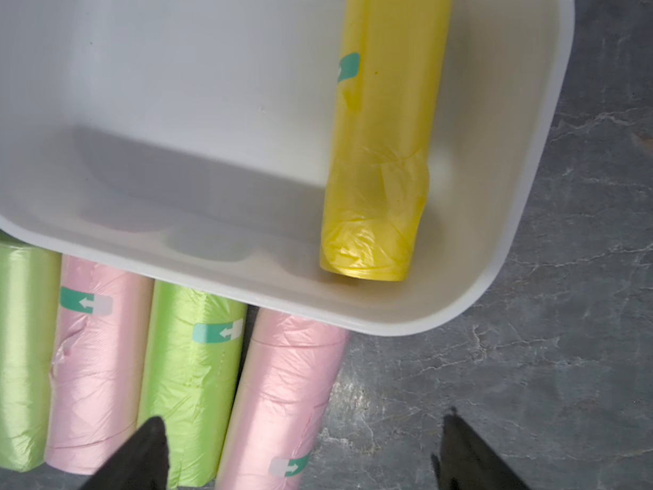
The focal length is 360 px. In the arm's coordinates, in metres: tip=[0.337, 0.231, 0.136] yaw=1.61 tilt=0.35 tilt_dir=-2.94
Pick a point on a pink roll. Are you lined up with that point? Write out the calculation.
Pink roll: at (295, 348)
Going straight down, the gripper lands at: (310, 324)
Offset right in the picture ≈ -0.007 m
Offset up in the picture ≈ -0.012 m
Picture right, in the arm's axes = (cos(yaw), sin(yaw)) = (cos(1.61), sin(1.61)) = (-0.039, 0.999)
Picture up, in the arm's axes = (-sin(yaw), cos(yaw)) = (-0.999, -0.039)
Move = offset right × picture right + offset up × picture up = -0.007 × (-0.039, 0.999) + (-0.012) × (-0.999, -0.039) = (0.012, -0.007) m
New position = tip + move = (0.337, 0.231) + (0.012, -0.007) = (0.349, 0.224) m
Length of the move = √(0.012² + (-0.007)²) = 0.014 m
Lined up (within 0.02 m)? 0.014 < 0.02, so yes
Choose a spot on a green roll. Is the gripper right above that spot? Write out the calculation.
Green roll: at (16, 270)
Going straight down, the gripper lands at: (310, 324)
Offset right in the picture ≈ -0.151 m
Offset up in the picture ≈ 0.025 m
Picture right, in the arm's axes = (cos(yaw), sin(yaw)) = (cos(1.61), sin(1.61)) = (-0.039, 0.999)
Picture up, in the arm's axes = (-sin(yaw), cos(yaw)) = (-0.999, -0.039)
Move = offset right × picture right + offset up × picture up = -0.151 × (-0.039, 0.999) + 0.025 × (-0.999, -0.039) = (-0.019, -0.152) m
New position = tip + move = (0.337, 0.231) + (-0.019, -0.152) = (0.318, 0.079) m
Length of the move = √((-0.019)² + (-0.152)²) = 0.153 m
Lined up (within 0.02 m)? 0.153 ≥ 0.02, so no
